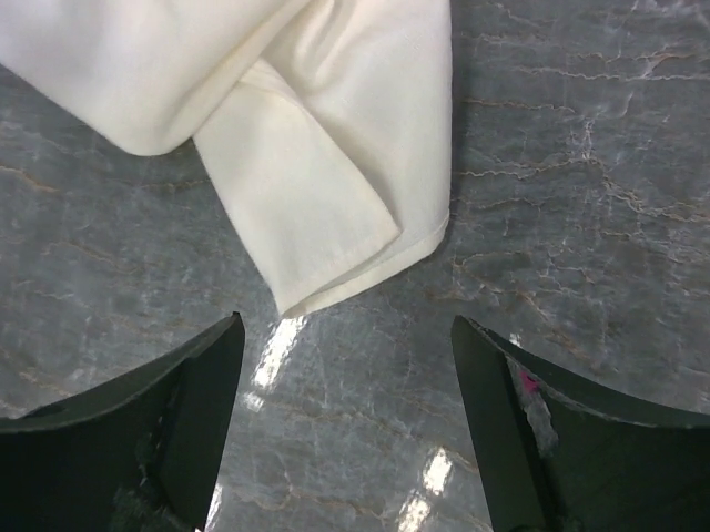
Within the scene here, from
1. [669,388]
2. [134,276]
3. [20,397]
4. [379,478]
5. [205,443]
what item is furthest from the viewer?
[20,397]

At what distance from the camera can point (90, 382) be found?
272 mm

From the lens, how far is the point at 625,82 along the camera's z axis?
0.201 metres

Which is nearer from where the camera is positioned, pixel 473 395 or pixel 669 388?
pixel 473 395

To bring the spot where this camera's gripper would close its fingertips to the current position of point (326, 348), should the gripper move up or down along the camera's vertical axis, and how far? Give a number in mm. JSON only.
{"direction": "down", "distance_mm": 23}

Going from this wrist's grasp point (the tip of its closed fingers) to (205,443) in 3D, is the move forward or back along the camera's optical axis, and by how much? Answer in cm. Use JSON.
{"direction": "back", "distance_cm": 3.9}

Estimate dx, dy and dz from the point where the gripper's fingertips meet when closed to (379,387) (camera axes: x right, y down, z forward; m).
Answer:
(0.016, 0.043, 0.080)

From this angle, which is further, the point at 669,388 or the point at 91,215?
the point at 91,215

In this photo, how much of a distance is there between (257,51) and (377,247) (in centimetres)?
11.2

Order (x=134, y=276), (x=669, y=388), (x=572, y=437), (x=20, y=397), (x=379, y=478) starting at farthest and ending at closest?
(x=20, y=397) > (x=134, y=276) > (x=379, y=478) > (x=669, y=388) > (x=572, y=437)

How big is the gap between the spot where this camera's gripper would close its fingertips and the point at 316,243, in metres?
0.079

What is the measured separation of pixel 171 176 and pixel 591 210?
230 millimetres

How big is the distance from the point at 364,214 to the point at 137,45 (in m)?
0.142

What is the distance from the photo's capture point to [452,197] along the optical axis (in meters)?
0.220

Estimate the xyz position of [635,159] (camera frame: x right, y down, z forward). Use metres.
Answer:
(0.132, -0.050, 0.200)

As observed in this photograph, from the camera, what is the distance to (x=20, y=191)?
0.284m

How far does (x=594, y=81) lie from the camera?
0.204 metres

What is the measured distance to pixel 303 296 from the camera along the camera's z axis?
219mm

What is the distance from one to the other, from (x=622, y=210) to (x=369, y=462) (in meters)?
0.179

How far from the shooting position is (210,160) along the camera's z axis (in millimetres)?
239

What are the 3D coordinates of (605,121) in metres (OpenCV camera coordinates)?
(0.119, -0.069, 0.203)

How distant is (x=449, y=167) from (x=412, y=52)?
0.181ft

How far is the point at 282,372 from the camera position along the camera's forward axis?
0.242 m

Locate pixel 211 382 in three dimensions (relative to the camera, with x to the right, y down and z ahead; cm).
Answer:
(-3.8, 3.1, 11.5)

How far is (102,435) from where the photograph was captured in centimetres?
6.6

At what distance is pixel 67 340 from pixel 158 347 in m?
0.068

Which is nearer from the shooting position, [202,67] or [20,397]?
[202,67]
